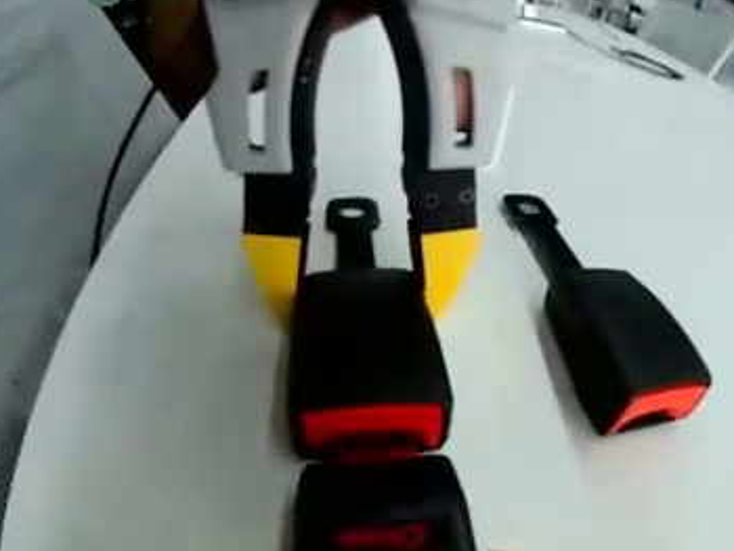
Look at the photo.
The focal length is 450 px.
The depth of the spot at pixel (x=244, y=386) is 16.2 centimetres.
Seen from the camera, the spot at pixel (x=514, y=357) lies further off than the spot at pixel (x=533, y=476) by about 3.9 centimetres.
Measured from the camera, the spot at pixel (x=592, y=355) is 14.8 centimetres away.
